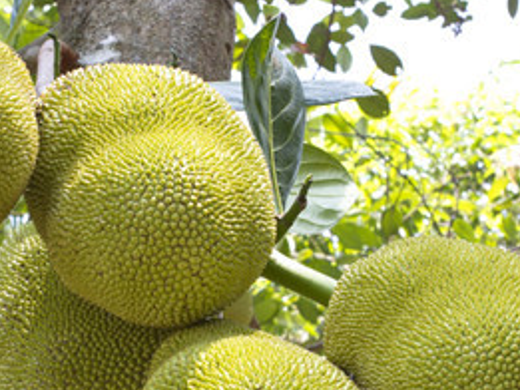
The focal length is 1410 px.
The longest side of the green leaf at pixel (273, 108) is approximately 0.19 m.
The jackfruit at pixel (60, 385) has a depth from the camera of 1.37 m.
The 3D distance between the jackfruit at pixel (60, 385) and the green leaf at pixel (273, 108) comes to 0.36 m.
